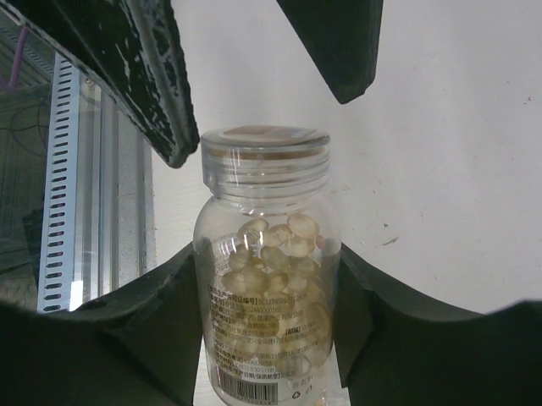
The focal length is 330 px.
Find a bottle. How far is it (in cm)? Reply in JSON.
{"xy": [268, 237], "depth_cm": 9.4}
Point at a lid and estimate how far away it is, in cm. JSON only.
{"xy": [251, 161], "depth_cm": 8.8}
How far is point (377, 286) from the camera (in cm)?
9.0
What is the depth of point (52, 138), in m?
0.390
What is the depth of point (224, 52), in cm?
39.7
